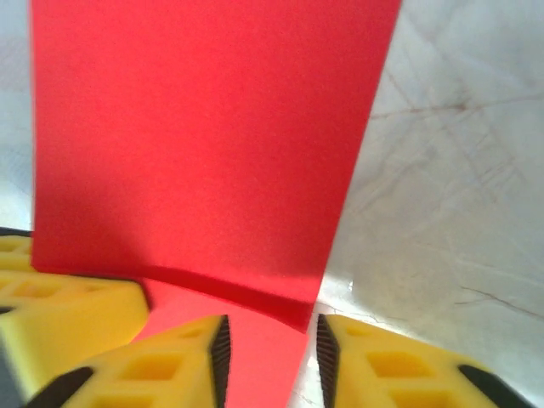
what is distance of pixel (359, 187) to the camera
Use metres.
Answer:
~0.091 metres
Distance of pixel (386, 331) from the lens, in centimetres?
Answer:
~7.6 centimetres
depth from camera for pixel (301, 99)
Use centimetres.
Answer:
~9.1 centimetres
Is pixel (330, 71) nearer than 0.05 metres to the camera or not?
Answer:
no
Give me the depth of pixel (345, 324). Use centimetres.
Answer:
~8.1 centimetres
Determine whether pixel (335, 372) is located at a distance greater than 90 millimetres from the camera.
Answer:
no
